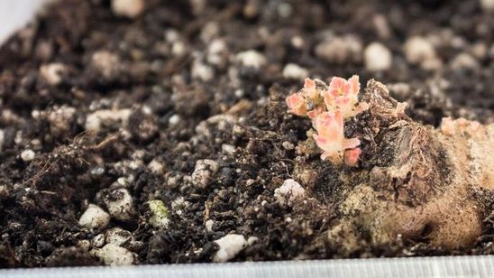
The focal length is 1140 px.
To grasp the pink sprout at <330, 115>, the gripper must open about 0.9 cm.
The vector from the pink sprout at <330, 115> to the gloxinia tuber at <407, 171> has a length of 1.2 cm.
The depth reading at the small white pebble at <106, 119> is 17.1 cm.
